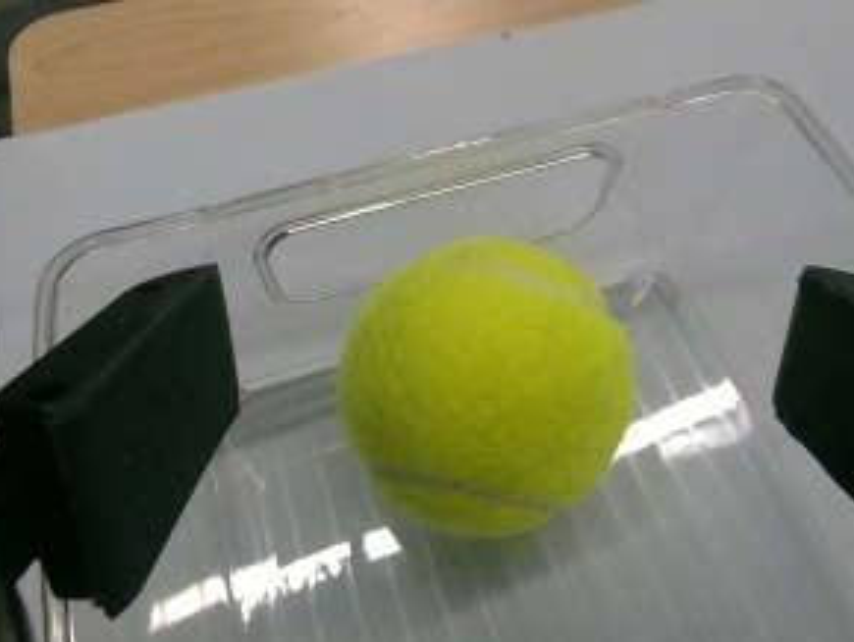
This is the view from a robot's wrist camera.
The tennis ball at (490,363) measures 5.8 cm across.
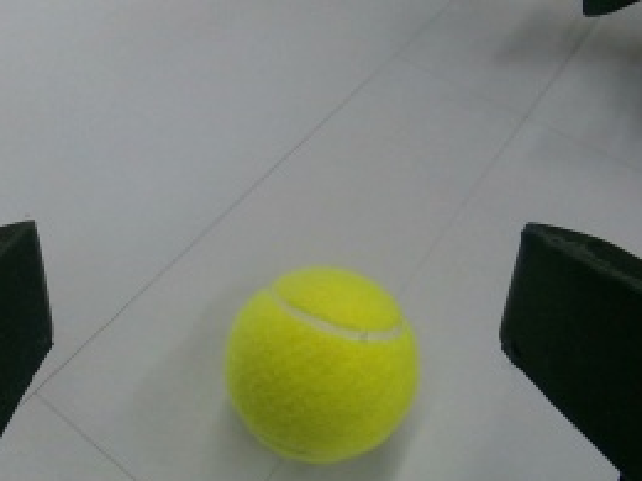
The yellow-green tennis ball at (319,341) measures 6.1 cm across.
